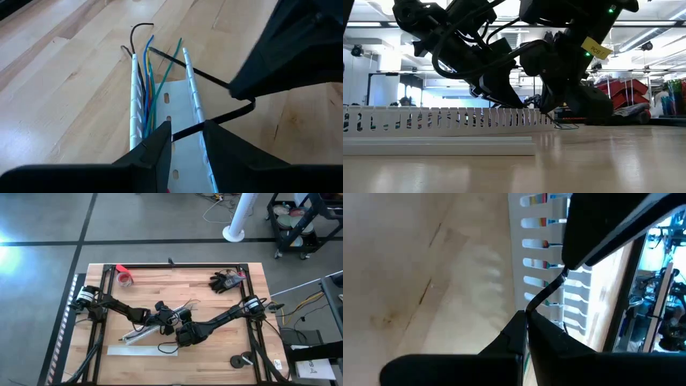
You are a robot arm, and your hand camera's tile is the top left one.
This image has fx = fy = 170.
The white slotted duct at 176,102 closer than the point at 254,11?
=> Yes
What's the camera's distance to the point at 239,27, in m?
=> 0.253 m from the camera.
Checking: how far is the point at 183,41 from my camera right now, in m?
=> It's about 0.242 m away.
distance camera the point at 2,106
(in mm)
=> The camera is 196 mm from the point at 2,106.
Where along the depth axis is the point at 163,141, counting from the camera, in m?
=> Depth: 0.076 m.
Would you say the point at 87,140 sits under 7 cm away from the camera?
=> No
